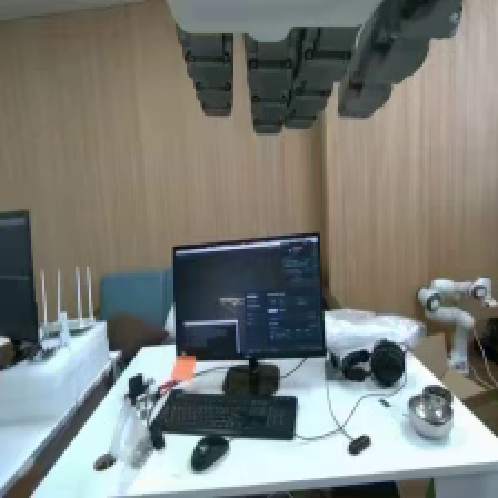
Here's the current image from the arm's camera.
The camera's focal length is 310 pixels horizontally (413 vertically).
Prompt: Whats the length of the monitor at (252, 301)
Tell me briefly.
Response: 52.3 cm or so.

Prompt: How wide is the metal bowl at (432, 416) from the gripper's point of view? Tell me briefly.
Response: 10.6 cm

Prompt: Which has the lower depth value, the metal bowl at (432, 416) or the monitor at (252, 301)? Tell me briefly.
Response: It's the metal bowl.

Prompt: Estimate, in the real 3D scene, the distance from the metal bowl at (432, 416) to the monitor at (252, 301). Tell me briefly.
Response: I get 59.3 cm.

